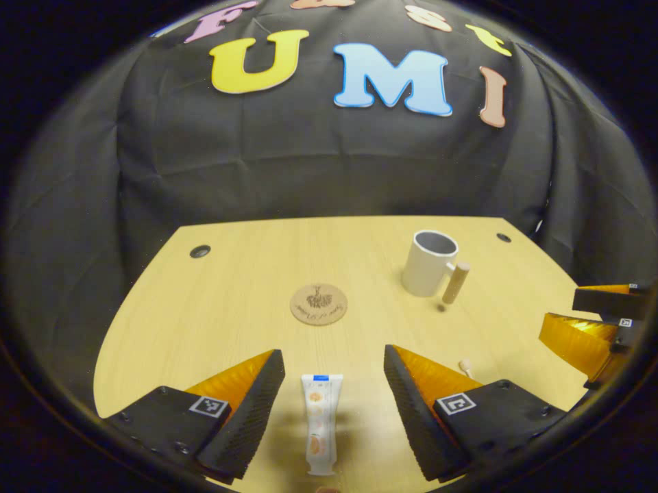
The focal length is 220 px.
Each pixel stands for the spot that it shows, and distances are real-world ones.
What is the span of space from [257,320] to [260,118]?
0.641m

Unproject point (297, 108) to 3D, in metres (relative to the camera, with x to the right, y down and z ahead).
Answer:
(-0.095, -0.482, 0.545)

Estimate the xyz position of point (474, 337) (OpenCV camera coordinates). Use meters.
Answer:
(0.250, 0.176, 0.284)

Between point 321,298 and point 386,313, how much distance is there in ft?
0.386

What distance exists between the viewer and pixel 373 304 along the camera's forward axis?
369 millimetres

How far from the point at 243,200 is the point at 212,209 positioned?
131 millimetres

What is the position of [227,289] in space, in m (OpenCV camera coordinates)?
(-0.203, 0.097, 0.401)

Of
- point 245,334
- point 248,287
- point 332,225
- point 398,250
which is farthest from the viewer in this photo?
point 332,225

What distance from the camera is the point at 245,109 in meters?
0.529

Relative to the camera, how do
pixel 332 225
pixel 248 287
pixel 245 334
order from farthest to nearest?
pixel 332 225
pixel 248 287
pixel 245 334

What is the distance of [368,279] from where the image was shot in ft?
1.407

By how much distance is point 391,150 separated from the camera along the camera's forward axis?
0.634m

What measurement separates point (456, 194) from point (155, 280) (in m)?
1.041

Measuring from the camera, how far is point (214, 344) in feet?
0.935

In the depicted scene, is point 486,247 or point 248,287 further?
point 486,247

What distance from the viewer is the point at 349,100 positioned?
1.753 feet

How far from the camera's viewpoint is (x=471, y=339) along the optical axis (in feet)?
0.922

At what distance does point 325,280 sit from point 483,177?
0.788 metres

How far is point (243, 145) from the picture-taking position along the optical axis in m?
0.599

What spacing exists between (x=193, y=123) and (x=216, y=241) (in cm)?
48.0

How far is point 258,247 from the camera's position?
20.69 inches

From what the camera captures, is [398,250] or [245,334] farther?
[398,250]

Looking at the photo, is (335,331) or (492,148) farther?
(492,148)
